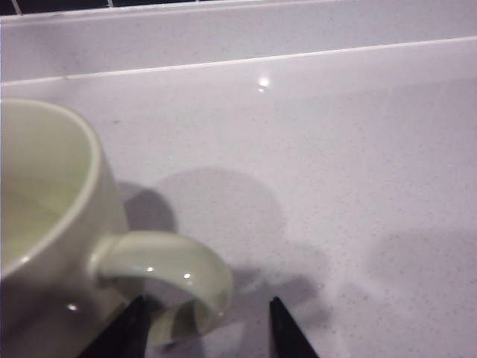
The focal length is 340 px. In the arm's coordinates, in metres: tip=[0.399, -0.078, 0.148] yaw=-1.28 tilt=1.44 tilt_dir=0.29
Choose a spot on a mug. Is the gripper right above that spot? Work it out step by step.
Mug: at (45, 201)
Spot straight below the gripper: (211, 309)
Offset right in the picture: about -0.079 m
Offset up in the picture: about 0.057 m
Picture right, in the arm's axes = (cos(yaw), sin(yaw)) = (cos(-1.28), sin(-1.28)) = (0.287, -0.958)
Picture up, in the arm's axes = (-sin(yaw), cos(yaw)) = (0.958, 0.287)
Move = offset right * picture right + offset up * picture up = -0.079 * (0.287, -0.958) + 0.057 * (0.958, 0.287) = (0.032, 0.092) m
Goal = tip + move = (0.399, -0.078) + (0.032, 0.092) = (0.431, 0.014) m
Distance to move = sqrt(0.032^2 + 0.092^2) = 0.097 m
Lined up (within 0.02 m)? 0.097 >= 0.02, so no
